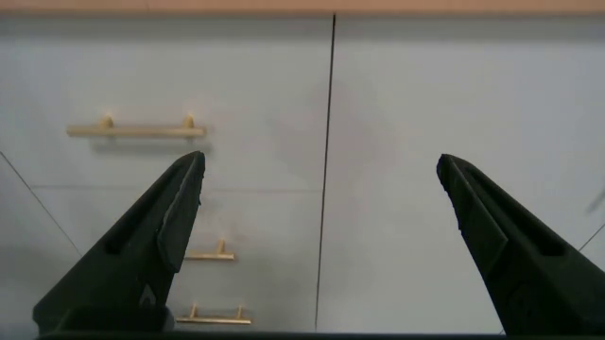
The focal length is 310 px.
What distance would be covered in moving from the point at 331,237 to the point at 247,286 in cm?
24.5

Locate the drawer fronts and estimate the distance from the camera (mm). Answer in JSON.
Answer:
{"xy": [241, 215], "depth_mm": 480}

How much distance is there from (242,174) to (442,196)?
0.983ft

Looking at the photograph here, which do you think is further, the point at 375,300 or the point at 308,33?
the point at 375,300

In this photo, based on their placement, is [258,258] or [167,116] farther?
[258,258]

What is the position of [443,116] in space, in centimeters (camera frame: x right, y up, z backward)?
(17.0, 6.1, -36.2)

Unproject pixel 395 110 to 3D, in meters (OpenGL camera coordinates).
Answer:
(0.110, 0.067, -0.354)

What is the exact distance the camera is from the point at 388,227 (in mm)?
518

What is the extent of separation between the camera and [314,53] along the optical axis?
0.303 m

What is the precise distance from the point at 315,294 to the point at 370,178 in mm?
380

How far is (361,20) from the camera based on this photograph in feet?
0.925

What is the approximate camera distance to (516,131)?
38.2 cm

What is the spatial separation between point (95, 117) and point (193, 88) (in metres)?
0.124

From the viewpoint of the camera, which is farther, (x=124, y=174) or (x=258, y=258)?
(x=258, y=258)

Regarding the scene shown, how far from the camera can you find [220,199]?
45.4 cm

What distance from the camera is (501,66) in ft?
1.042

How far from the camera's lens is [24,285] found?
2.135 feet

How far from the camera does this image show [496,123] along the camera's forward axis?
0.371 meters
